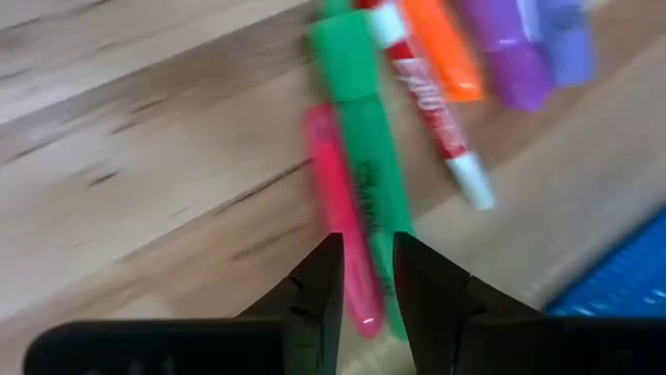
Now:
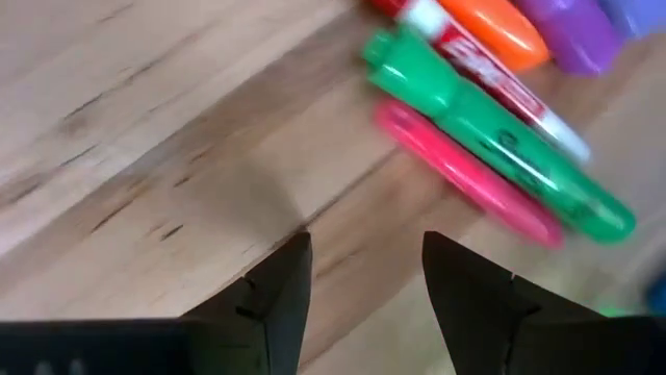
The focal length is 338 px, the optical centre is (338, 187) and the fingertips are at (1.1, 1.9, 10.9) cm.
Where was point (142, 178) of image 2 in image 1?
[78, 115]
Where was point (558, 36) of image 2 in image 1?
[501, 71]
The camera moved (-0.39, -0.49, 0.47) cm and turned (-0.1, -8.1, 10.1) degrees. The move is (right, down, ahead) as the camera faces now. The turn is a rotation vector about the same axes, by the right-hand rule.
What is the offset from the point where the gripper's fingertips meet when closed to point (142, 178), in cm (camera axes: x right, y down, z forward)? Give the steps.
Same point in image 1: (78, 115)
Lens distortion: small
Without the rotation = (78, 115) rotated by (0.1, 8.1, -10.1) degrees = (139, 160)
Parallax in y = 160 - 178 = -18 px
Pixels from centre = 160 - 187 = -27 px
Depth = (focal length * move down - pixels from centre * move ahead) / parallax = (338 * (-0.49) - (-27) * 0.47) / (-18) = (-165.62 - (-12.69)) / (-18) = -152.93 / (-18) = 8.5 cm
Right of the camera = (x - centre x) * depth / focal length = (142 - 338) * 8.5 / 338 = -4.9 cm
Down from the camera = (y - centre y) * depth / focal length = (178 - 187) * 8.5 / 338 = -0.2 cm
From the fingertips = (right, down, depth) - fingertips = (-4.9, -0.2, 8.5) - (1.1, 1.9, 10.9) = (-6.0, -2.1, -2.4) cm
If I closed now, would that point be between the fingertips? no
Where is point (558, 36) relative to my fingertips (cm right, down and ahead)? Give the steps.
Same point in image 1: (501, 71)
Lens distortion: small
Without the rotation = (501, 71) rotated by (0.1, 8.1, -10.1) degrees = (539, 28)
Parallax in x = 539 - 558 = -19 px
Pixels from centre = 539 - 338 = 201 px
Depth = (focal length * move right - pixels from centre * move ahead) / parallax = (338 * (-0.39) - 201 * 0.47) / (-19) = (-131.82 - 94.47) / (-19) = -226.29 / (-19) = 11.9 cm
Right of the camera = (x - centre x) * depth / focal length = (558 - 338) * 11.9 / 338 = 7.7 cm
Down from the camera = (y - centre y) * depth / focal length = (36 - 187) * 11.9 / 338 = -5.3 cm
From the fingertips = (right, down, depth) - fingertips = (7.7, -5.3, 11.9) - (1.1, 1.9, 10.9) = (6.6, -7.2, 1.0) cm
If I closed now, would that point be between the fingertips? no
